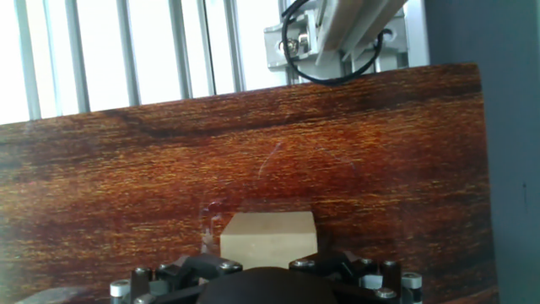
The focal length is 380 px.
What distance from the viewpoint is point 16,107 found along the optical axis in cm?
29.6

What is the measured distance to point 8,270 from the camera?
30.0cm

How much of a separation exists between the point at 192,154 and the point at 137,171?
0.044 metres

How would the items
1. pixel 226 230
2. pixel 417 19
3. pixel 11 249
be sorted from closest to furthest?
pixel 226 230
pixel 417 19
pixel 11 249

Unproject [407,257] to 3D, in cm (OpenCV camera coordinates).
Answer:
(10.1, 8.1, 28.4)

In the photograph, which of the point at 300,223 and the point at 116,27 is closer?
the point at 300,223

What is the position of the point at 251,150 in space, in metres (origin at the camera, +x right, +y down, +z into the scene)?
(-0.016, 0.002, 0.287)

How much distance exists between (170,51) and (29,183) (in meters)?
0.151

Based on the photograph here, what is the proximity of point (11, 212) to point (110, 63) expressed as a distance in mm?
140

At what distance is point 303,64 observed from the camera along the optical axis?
27.2 centimetres

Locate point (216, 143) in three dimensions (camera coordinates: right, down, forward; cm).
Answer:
(-4.2, -0.3, 28.8)

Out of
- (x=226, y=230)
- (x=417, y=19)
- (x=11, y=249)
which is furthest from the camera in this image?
(x=11, y=249)

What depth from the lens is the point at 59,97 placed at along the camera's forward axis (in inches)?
11.58

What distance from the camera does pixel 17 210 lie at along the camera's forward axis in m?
0.298

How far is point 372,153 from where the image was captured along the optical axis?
282 millimetres

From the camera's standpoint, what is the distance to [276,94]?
284 millimetres

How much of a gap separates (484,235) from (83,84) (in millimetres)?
321

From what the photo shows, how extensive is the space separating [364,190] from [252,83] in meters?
0.116

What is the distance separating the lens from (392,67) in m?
0.282

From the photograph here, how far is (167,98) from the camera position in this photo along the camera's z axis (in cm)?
29.0

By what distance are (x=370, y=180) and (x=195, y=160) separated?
5.22 inches

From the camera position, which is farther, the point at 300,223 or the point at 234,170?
the point at 234,170
